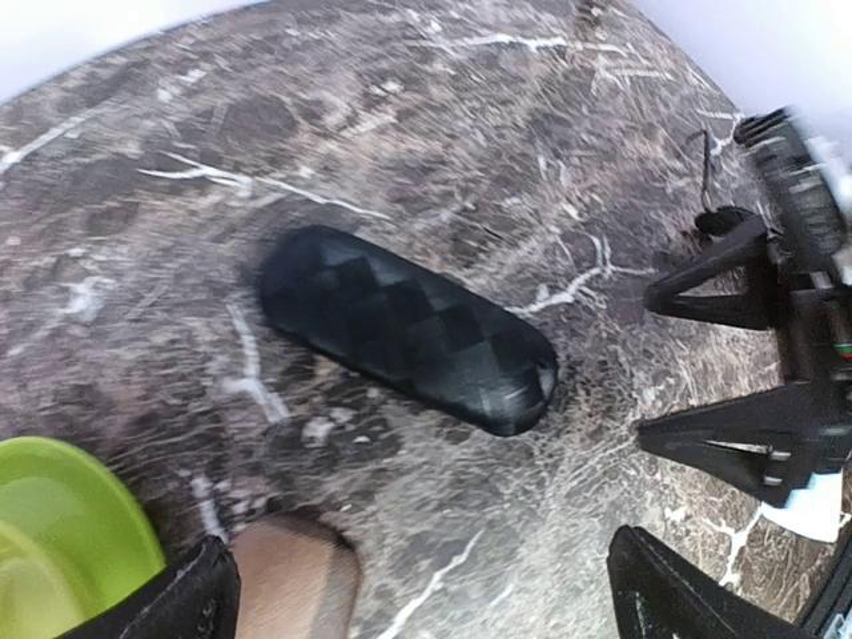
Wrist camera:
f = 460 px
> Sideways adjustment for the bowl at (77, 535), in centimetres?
Left by 17.2 centimetres.
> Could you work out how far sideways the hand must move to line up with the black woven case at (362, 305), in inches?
Left by 1.1 inches.
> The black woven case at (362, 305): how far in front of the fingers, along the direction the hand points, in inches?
Roughly 5.4 inches.
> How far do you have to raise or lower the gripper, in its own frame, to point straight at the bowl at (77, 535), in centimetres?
Down by 7.9 centimetres.
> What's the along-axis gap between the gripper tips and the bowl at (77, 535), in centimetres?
Roughly 4.6 centimetres.
